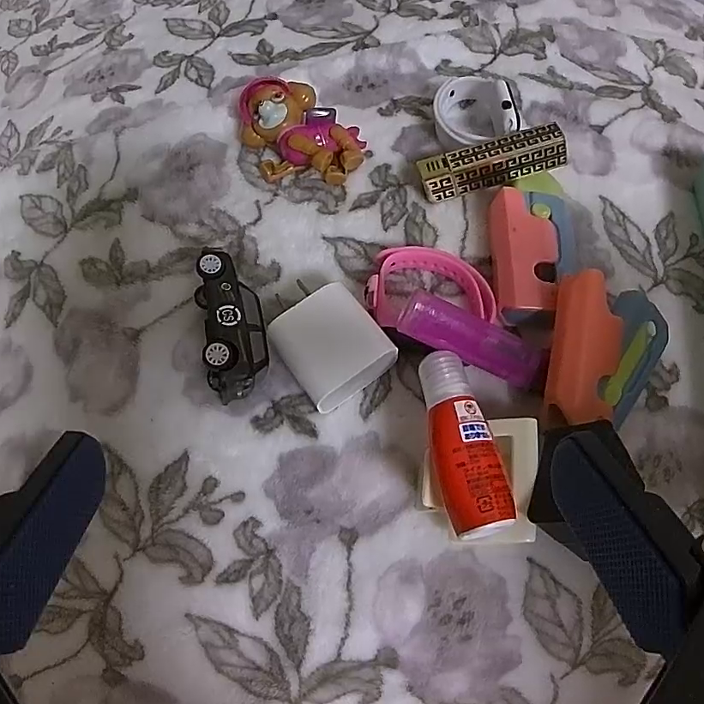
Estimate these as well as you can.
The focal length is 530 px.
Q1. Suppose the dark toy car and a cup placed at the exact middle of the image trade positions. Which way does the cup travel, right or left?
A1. left

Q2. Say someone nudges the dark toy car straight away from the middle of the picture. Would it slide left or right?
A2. left

